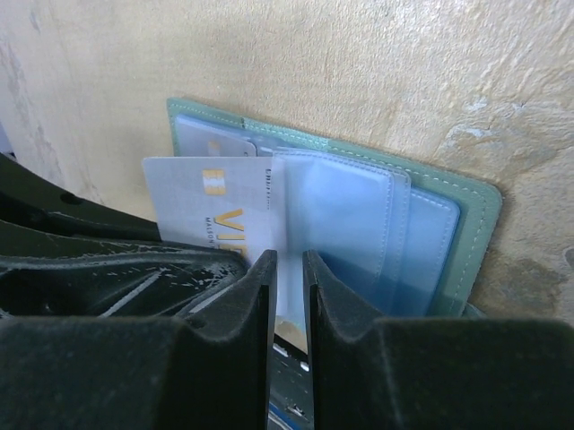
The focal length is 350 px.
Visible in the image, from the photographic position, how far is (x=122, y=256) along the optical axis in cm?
13.9

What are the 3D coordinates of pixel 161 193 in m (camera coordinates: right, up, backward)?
(-0.054, 0.011, -0.144)

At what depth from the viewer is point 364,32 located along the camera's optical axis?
103 millimetres

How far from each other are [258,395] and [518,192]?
3.26 inches

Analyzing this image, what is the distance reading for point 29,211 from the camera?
0.14m

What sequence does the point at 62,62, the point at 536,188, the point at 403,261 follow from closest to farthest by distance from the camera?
the point at 536,188, the point at 403,261, the point at 62,62

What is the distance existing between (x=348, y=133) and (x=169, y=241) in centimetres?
8.9

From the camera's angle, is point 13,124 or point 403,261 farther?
point 13,124

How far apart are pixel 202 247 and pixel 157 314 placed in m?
0.04

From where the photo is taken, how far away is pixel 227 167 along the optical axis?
0.14 metres

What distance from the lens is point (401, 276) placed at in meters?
0.12

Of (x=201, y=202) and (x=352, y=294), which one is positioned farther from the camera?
(x=201, y=202)

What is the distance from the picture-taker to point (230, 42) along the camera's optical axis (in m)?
0.14

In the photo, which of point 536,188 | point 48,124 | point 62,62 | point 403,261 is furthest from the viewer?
point 48,124

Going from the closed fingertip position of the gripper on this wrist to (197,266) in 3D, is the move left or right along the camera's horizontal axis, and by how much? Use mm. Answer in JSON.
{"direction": "left", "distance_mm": 40}

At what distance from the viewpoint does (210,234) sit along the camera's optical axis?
6.00 inches

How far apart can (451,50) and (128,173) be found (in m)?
0.24

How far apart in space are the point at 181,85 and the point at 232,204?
75mm

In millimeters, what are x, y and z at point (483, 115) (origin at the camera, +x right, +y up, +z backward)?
(49, 27, -90)

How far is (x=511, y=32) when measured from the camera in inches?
3.13

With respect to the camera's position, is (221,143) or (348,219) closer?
(348,219)

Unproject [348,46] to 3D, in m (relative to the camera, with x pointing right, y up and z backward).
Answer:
(0.017, 0.054, -0.108)

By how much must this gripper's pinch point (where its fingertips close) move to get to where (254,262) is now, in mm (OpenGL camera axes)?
(-16, -3, -10)

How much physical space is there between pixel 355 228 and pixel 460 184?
0.133ft

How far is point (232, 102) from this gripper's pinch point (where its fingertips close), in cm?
7.2

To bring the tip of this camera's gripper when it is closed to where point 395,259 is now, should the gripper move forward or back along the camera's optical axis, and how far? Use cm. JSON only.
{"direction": "back", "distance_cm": 3.0}

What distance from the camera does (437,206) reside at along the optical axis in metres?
0.10
